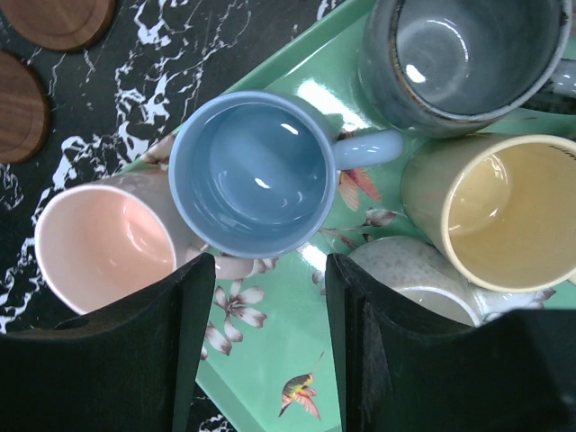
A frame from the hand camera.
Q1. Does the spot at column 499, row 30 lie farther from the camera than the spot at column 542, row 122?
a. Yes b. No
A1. b

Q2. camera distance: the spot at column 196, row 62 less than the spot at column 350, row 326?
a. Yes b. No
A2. b

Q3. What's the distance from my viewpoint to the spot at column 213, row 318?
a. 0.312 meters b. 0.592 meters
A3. a

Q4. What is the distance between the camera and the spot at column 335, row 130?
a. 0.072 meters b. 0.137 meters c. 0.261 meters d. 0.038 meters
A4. c

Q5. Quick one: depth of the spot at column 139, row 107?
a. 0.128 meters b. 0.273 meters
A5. b

